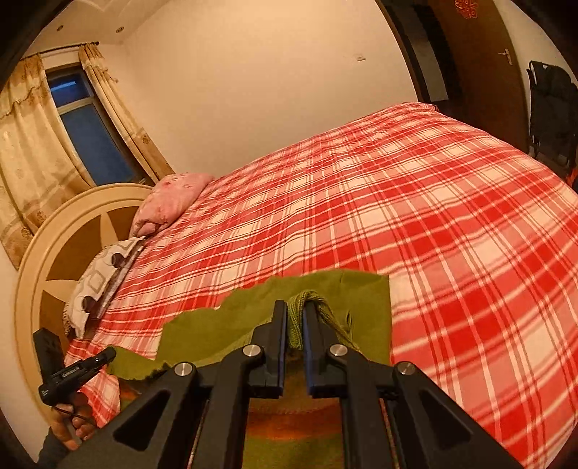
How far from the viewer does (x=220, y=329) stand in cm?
35.3

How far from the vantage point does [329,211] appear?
474 mm

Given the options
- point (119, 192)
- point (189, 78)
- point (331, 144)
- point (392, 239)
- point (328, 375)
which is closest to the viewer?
point (328, 375)

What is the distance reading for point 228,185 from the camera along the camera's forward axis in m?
1.06

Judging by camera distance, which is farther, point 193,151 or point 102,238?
point 193,151

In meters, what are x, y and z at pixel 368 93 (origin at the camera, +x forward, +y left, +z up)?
(1.561, -0.701, 1.396)

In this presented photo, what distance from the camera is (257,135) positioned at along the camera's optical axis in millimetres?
1768

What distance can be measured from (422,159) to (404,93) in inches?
69.62

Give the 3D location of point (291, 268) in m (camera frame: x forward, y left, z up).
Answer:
(0.399, -0.001, -0.037)

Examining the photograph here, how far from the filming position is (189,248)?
68.1 cm

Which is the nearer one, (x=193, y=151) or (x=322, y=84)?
(x=322, y=84)

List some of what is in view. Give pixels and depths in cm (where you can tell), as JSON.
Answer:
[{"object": "sweater", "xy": [354, 289], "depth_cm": 28.4}, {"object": "round headboard", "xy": [54, 253]}]

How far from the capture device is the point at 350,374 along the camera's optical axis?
0.06 metres

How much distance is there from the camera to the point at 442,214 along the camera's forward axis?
1.058 feet

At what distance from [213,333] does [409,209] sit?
419 millimetres

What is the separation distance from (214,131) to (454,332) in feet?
6.77

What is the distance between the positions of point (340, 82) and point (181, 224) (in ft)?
5.71

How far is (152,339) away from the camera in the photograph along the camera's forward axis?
415 millimetres
